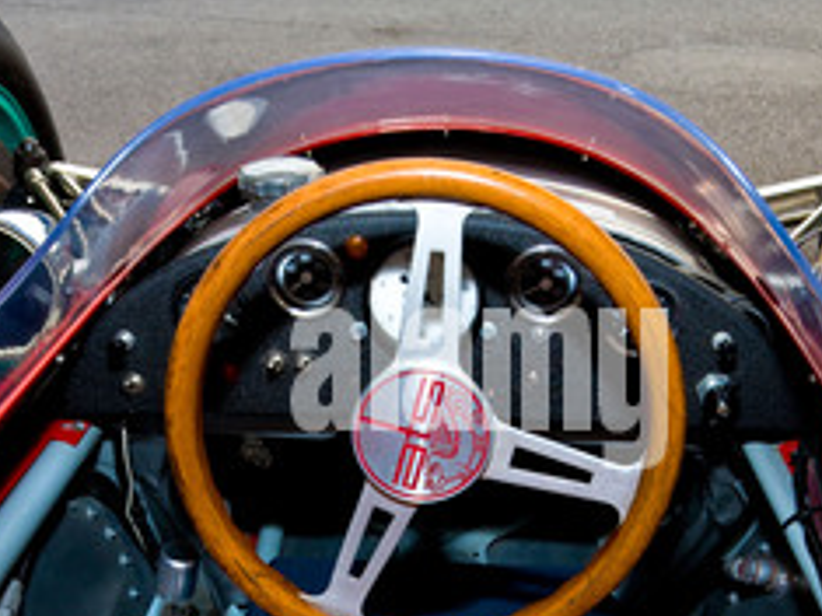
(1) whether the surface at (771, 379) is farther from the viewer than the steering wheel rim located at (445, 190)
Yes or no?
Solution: yes
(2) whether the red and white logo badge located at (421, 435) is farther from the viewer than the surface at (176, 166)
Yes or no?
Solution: no
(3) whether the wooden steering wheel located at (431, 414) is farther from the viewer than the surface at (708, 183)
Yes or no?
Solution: no
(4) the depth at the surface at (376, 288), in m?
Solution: 1.172
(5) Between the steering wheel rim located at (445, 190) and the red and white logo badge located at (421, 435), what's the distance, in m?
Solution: 0.181
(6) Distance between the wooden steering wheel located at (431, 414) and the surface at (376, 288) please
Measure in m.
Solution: 0.171
